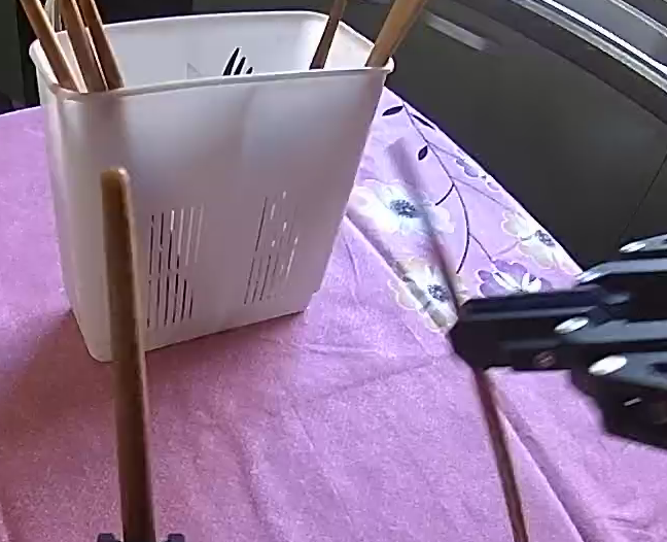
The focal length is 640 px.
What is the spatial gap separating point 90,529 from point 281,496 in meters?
0.089

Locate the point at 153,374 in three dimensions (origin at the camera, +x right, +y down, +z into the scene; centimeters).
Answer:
(-9.1, 5.2, 30.8)

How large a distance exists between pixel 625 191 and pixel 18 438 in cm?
77.3

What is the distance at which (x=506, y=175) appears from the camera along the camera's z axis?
0.886 m

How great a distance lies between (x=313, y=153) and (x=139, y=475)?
187 mm

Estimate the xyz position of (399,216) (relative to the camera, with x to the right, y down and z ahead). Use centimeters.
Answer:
(4.9, -4.0, 46.3)

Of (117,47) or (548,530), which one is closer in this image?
(117,47)

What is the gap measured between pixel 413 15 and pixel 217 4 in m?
0.905

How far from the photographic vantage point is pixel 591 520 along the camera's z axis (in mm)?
318

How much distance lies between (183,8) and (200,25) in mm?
935

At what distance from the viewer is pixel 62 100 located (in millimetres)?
201

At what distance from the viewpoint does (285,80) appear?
0.782ft

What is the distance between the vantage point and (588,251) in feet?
2.809

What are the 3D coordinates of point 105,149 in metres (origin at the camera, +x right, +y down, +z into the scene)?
(-0.079, -0.046, 0.217)

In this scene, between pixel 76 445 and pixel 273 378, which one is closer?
pixel 76 445

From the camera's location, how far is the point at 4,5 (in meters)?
1.404

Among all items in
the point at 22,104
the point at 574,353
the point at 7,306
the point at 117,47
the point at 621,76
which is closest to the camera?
the point at 574,353

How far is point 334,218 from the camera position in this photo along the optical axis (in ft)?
1.043

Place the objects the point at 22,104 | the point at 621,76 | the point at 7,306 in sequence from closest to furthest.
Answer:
the point at 7,306 → the point at 621,76 → the point at 22,104

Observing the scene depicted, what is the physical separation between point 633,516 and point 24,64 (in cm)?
166.7

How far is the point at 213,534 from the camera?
0.256 metres

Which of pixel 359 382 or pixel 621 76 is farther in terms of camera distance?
pixel 621 76

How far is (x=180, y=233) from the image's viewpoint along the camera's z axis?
0.882 feet
